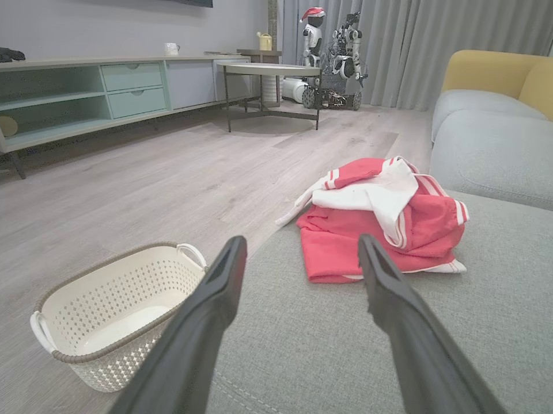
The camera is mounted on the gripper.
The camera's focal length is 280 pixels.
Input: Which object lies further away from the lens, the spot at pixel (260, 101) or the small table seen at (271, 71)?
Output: The spot at pixel (260, 101)
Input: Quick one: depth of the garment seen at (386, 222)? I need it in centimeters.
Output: 26.6 cm
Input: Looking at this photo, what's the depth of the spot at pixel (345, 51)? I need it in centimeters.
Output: 315.4 cm
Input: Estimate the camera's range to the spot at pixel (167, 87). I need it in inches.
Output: 78.5 in
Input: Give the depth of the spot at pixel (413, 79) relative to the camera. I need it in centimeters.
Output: 330.8 cm
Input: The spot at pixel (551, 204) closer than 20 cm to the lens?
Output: No
